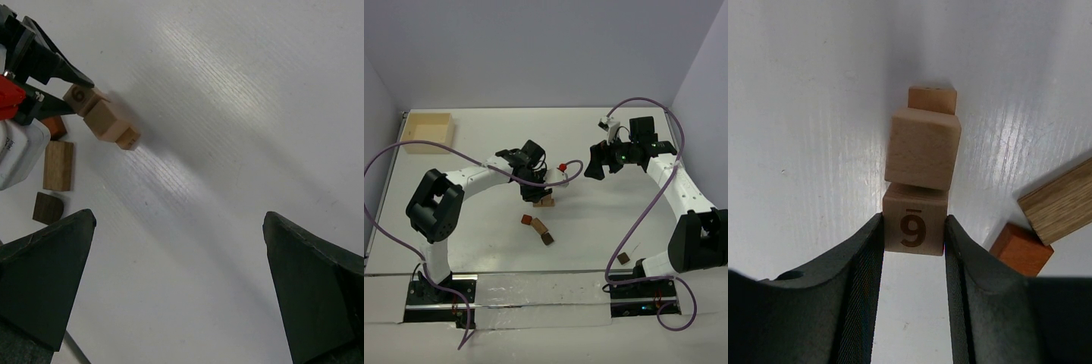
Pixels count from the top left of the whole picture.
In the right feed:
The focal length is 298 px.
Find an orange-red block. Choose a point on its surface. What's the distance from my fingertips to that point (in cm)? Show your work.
Where the fingertips would meet: pixel (914, 219), depth: about 14.9 cm
Orange-red block: pixel (1022, 249), depth: about 17.9 cm
Forward = object depth - fingertip depth = 17.9 - 14.9 = 3.0 cm
Right of the fingertips: about 6.4 cm
Down from the fingertips: about 2.2 cm
Distance = sqrt(forward^2 + right^2 + down^2) = sqrt(3.0^2 + 6.4^2 + 2.2^2) = 7.4 cm
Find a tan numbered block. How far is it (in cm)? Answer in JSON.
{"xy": [915, 216], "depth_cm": 13.5}
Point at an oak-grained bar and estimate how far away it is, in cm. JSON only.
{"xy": [1078, 196], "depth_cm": 16.4}
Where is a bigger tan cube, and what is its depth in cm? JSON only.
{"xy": [922, 146], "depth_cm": 12.5}
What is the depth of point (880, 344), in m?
0.233
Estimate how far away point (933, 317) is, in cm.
22.0
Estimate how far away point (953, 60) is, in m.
0.152
